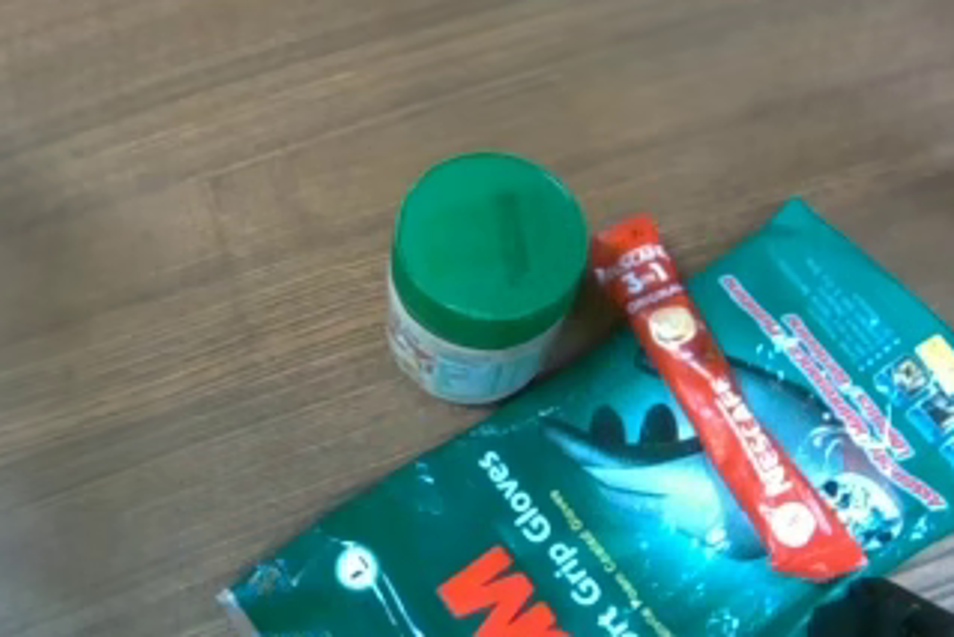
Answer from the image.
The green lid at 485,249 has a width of 64 mm.
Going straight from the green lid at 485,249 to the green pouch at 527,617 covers 128 mm.
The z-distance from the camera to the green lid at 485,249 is 325 mm.
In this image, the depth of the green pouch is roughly 335 mm.
